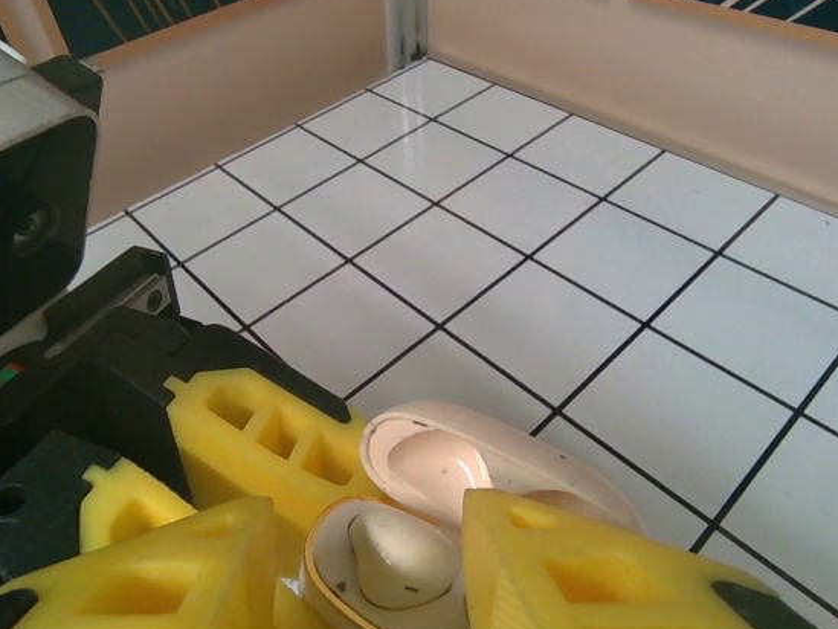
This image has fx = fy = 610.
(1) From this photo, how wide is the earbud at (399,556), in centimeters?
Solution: 1.6
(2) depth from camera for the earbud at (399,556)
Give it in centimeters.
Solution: 9.9
